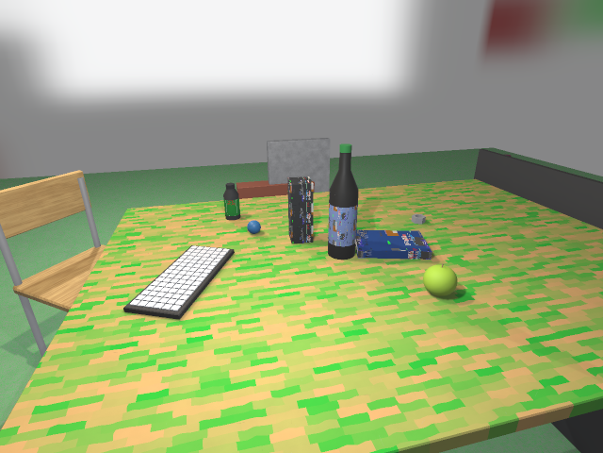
Distance from camera to the keyboard at (180, 283): does it exceed 40 cm? Reply YES or NO.
=> YES
The point at (454, 276) vs the box at (301, 209), which is nearer the lens?
=> Going with the point at (454, 276).
Give me the range from the camera to the book at (392, 244).
=> It's 99.5 cm away.
What is the depth value of the bottle at (343, 209)?
=> Looks like 91.0 cm.
The point at (173, 328) and the point at (478, 277): which is further from the camera?
=> The point at (478, 277), it's more distant.
Camera distance of the point at (60, 193)?
=> Around 160.6 cm.
Tell me the distance from the viewpoint to the point at (477, 200).
=> Approximately 139.8 cm.
Depth estimate for the point at (307, 181), please.
=> It's 100.8 cm away.
